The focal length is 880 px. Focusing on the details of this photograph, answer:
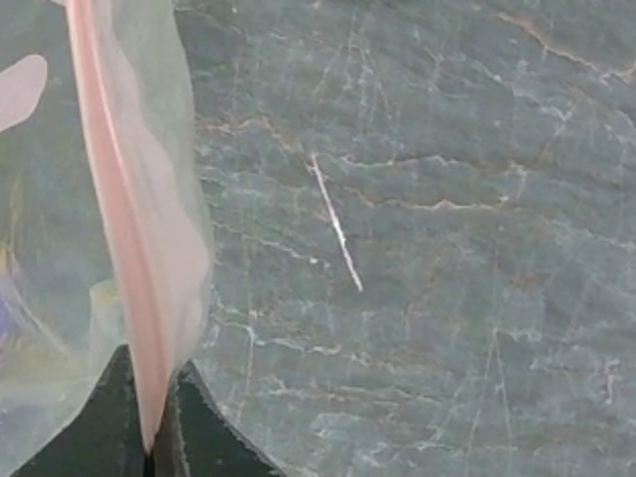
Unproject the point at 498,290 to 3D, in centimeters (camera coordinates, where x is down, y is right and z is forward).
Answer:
(2.6, 8.7, 45.8)

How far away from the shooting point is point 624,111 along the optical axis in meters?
0.48

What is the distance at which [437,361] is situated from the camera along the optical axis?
1.470ft

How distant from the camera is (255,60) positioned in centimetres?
41.0

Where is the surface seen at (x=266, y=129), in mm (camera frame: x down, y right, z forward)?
(-50, -25, 412)

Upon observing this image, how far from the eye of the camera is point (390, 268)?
437 millimetres

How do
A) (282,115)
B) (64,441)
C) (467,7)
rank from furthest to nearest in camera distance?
(467,7) → (282,115) → (64,441)

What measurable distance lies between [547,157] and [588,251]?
53mm

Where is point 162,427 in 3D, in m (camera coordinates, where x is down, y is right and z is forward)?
(0.023, -0.019, 0.104)

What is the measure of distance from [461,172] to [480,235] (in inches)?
1.28

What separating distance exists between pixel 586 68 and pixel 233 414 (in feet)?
0.81

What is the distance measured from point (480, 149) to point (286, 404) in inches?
6.14

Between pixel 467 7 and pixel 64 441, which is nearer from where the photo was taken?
pixel 64 441

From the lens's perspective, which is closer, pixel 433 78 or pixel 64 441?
pixel 64 441

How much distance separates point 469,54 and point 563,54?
5.1 centimetres

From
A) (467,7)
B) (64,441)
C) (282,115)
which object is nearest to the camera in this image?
(64,441)

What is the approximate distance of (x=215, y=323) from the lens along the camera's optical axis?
0.41m

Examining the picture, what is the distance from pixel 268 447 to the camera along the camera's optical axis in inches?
16.50

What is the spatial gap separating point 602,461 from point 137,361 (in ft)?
1.35

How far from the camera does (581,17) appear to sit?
46.8 cm

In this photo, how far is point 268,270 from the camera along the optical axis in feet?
1.36

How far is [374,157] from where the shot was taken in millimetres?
432
